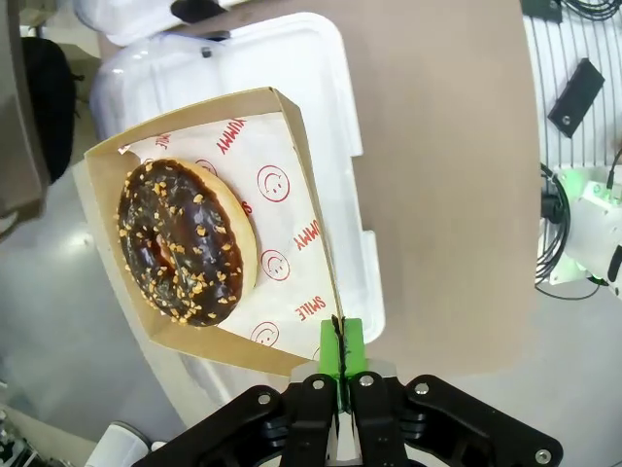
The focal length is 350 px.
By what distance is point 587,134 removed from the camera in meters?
0.487

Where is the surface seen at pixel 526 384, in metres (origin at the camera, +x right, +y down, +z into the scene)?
(1.123, 0.762, 1.469)

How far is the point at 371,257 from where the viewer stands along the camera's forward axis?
459 mm

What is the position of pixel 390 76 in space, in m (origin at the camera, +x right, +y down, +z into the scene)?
(0.098, -0.196, 0.390)

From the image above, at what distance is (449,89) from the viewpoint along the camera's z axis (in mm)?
385

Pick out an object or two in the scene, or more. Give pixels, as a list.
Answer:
- chocolate donut (186, 242)

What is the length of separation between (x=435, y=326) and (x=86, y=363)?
2549 mm

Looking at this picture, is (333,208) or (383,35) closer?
(383,35)

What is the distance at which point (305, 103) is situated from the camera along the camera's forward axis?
0.411 metres

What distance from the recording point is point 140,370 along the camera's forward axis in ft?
6.521

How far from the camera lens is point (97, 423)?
95.66 inches

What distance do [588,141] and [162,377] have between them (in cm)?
233.0

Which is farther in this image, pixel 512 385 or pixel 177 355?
pixel 177 355

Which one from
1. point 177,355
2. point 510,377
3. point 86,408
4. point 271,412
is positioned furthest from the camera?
point 86,408

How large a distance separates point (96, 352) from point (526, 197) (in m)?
2.519

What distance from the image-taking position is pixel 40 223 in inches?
65.97

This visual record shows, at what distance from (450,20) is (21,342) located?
3.480 meters

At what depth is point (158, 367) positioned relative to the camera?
1.933 metres
